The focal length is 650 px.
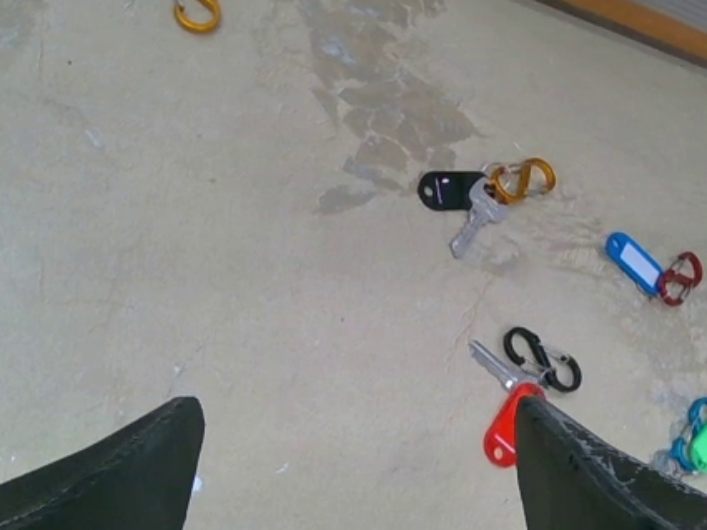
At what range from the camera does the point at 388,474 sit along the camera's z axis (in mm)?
296

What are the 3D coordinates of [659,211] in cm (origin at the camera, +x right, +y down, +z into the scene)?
(20.4, -3.6, 42.1)

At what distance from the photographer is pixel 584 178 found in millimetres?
404

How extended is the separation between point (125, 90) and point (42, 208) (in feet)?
0.227

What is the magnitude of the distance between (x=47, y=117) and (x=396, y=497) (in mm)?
230

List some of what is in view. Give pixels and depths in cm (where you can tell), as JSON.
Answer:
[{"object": "blue tag", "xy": [631, 256], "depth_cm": 39.2}, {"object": "red key", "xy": [504, 427]}, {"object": "black clip", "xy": [543, 359], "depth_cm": 34.1}, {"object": "red clip", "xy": [679, 278], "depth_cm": 40.0}, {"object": "black-headed key", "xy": [448, 191], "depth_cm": 35.6}]

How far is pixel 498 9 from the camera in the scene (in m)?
0.421

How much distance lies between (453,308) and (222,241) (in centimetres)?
12.3

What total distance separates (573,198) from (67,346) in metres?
0.292

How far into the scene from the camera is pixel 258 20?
34.9 cm

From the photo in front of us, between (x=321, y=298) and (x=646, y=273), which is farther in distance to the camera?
(x=646, y=273)

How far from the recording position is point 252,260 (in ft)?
1.001

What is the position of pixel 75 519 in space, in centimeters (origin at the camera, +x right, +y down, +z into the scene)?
(-3.8, 3.4, 8.7)

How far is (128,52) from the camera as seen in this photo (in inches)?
12.42

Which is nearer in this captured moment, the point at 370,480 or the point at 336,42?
the point at 370,480

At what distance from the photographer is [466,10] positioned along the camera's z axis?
409mm

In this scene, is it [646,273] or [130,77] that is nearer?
[130,77]

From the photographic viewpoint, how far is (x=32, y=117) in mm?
289
